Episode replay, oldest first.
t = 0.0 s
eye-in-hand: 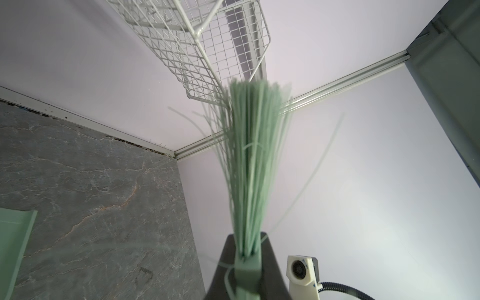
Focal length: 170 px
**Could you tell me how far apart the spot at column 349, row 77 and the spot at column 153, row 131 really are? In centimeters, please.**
They're about 70.5 centimetres apart.

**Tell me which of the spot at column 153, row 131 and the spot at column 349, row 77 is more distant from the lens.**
The spot at column 349, row 77 is further.

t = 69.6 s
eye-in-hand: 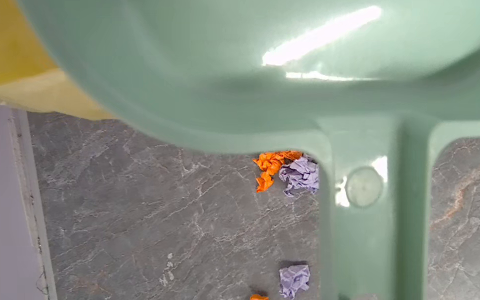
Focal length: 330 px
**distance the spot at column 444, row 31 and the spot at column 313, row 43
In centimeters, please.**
Approximately 4.1 centimetres.

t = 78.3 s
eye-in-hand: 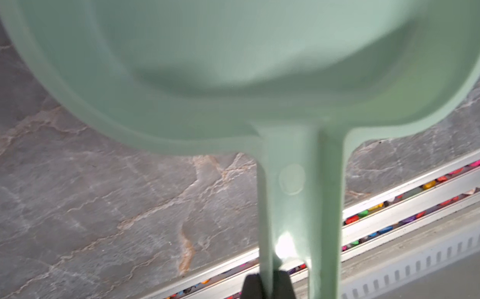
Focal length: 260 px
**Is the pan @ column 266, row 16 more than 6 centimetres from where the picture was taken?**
yes

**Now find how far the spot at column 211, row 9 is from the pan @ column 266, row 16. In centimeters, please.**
That's roughly 2.0 centimetres.

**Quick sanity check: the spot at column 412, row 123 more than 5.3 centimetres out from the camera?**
yes

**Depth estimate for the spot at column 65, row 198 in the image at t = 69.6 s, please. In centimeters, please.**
Somewhere near 50.2 centimetres.

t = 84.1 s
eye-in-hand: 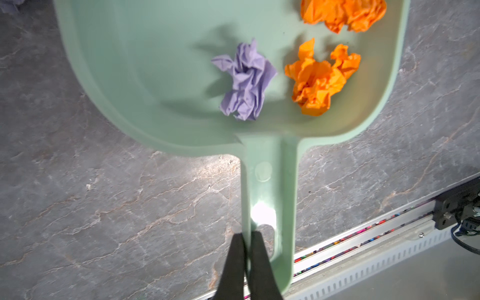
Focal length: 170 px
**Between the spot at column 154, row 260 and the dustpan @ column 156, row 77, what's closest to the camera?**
The dustpan @ column 156, row 77.

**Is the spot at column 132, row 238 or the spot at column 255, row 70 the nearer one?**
The spot at column 255, row 70 is nearer.

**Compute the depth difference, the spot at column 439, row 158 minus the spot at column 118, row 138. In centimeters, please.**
The gap is 9.3 centimetres.

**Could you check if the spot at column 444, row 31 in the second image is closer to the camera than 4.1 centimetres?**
no

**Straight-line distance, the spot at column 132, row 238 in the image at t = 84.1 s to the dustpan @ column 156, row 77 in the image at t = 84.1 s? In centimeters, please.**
About 17.9 centimetres, straight-line.

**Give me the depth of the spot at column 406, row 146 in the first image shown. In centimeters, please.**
About 57.5 centimetres.

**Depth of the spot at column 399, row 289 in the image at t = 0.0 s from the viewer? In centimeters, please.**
Maybe 50.5 centimetres.

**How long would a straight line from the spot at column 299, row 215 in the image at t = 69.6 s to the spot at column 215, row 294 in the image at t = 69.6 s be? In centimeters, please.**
About 13.3 centimetres.

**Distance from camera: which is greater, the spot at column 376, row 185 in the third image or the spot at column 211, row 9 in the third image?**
The spot at column 376, row 185 in the third image is the more distant one.

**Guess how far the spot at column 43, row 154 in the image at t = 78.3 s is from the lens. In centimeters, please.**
I'd say 13.7 centimetres.

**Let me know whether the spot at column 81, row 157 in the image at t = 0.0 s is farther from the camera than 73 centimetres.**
no

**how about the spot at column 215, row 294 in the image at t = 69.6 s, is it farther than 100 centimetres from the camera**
no

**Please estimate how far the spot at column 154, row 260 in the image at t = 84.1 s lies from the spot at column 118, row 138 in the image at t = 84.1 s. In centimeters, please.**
Straight line: 14.5 centimetres.

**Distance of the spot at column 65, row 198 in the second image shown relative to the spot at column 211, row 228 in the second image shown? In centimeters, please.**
About 20.5 centimetres.

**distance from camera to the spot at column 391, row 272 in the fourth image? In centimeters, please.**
Roughly 32.4 centimetres from the viewpoint.

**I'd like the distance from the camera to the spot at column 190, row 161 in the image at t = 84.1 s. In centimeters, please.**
About 17.2 centimetres.

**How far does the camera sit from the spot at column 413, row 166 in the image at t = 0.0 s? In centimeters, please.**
The camera is 56.0 centimetres from the spot at column 413, row 166 in the image at t = 0.0 s.

